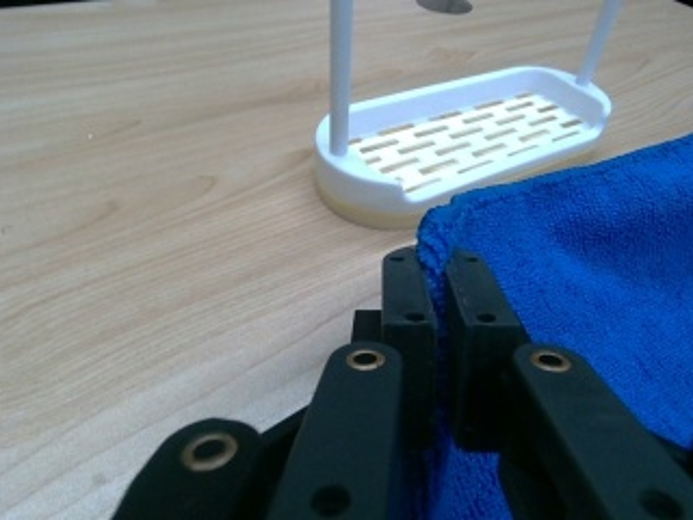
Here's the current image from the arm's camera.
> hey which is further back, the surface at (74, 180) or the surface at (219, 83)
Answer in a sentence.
Of the surface at (74, 180) and the surface at (219, 83), the more distant from the viewpoint is the surface at (219, 83).
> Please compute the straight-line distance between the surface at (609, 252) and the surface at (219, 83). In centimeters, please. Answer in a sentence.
From the surface at (609, 252) to the surface at (219, 83) it is 23.4 centimetres.
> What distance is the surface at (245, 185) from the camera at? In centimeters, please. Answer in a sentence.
The range from the camera to the surface at (245, 185) is 22.2 centimetres.
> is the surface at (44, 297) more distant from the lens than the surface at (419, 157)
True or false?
false
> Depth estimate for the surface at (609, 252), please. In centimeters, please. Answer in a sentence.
The camera sees the surface at (609, 252) at a depth of 16.5 centimetres.
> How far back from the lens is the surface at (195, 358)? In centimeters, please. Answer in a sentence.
The distance between the lens and the surface at (195, 358) is 16.0 centimetres.
